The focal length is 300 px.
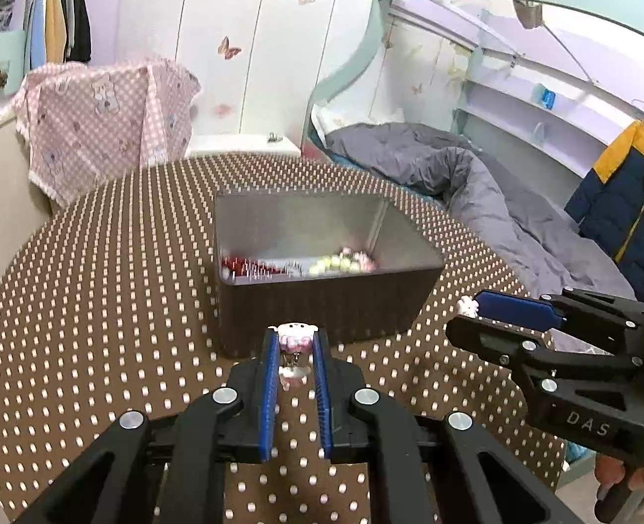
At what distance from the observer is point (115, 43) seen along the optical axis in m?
0.920

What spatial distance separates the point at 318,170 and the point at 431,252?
28.1 centimetres

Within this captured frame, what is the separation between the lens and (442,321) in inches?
9.61

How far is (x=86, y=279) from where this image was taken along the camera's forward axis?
19.1 cm

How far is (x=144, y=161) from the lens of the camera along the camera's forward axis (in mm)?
760

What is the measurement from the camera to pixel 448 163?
42.66 inches

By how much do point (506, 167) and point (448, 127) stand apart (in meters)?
0.560

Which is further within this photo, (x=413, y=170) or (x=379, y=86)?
(x=379, y=86)

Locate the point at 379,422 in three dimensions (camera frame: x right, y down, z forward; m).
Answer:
(0.015, 0.040, 0.069)

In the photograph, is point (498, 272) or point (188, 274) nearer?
point (188, 274)

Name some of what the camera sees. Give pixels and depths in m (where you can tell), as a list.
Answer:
- grey duvet (467,180): 0.958 m
- small pink-and-white charm (294,345): 0.119 m
- grey metal box (324,274)
- dotted tablecloth (97,303): 0.178 m

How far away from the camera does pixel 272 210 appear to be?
0.732 ft

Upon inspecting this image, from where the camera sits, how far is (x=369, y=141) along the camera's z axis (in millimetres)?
1380

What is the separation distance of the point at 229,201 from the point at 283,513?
0.645ft

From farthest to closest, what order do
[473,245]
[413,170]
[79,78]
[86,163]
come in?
[413,170]
[86,163]
[79,78]
[473,245]

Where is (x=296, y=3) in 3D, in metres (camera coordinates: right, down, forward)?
(-0.097, -1.349, 1.166)

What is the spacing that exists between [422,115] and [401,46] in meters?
0.514

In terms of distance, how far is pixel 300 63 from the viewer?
1.410m
